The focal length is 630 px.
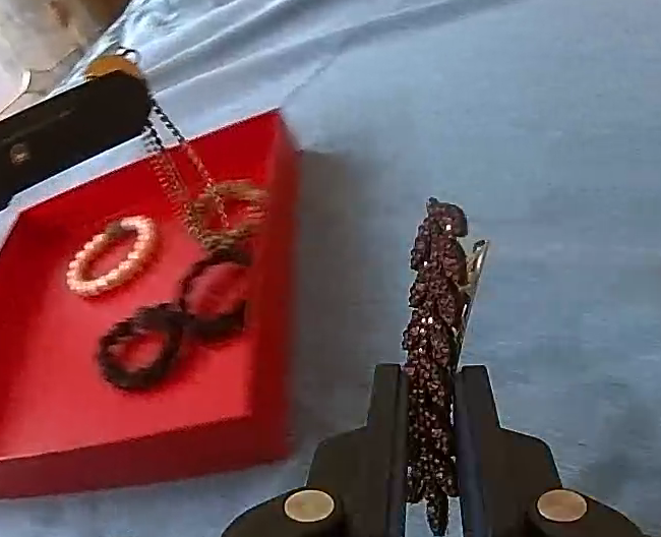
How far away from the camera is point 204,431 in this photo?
23.6cm

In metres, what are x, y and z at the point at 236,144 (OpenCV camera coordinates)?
(-0.065, -0.083, 0.417)

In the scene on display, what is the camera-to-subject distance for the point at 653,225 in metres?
0.251

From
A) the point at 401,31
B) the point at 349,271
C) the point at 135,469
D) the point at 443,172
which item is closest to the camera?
the point at 135,469

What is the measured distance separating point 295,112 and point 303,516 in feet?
1.367

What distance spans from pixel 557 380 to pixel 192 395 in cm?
16.9

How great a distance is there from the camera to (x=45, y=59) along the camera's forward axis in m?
1.085

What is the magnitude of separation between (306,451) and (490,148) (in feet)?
0.645

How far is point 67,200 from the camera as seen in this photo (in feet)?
1.473

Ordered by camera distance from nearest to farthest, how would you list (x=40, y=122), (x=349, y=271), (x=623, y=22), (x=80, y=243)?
(x=40, y=122) < (x=349, y=271) < (x=623, y=22) < (x=80, y=243)

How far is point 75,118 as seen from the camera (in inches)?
5.89

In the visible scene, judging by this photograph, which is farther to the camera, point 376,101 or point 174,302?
point 376,101

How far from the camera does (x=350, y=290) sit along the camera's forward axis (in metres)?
0.307

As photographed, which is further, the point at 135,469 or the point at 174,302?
the point at 174,302

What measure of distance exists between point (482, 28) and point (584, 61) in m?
0.112

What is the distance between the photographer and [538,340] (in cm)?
23.9

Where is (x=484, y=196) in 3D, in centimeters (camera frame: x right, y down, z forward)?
(7.9, -3.7, 31.2)

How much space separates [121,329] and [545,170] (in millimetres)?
247

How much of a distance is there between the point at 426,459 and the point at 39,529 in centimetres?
25.0

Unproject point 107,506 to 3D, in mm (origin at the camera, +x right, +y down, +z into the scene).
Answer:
(-107, 112, 265)

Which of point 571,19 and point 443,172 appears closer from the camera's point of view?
point 443,172

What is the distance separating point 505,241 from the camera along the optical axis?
284 mm

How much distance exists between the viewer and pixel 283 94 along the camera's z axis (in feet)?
1.626
